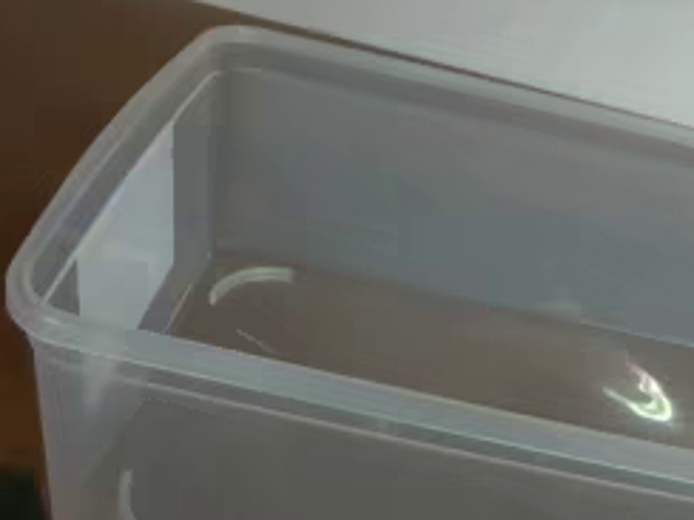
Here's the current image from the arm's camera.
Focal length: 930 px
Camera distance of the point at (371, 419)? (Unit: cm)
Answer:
About 21.7cm.
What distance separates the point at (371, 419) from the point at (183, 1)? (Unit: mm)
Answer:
Around 475mm, point to point.
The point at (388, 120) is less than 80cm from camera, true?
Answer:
yes
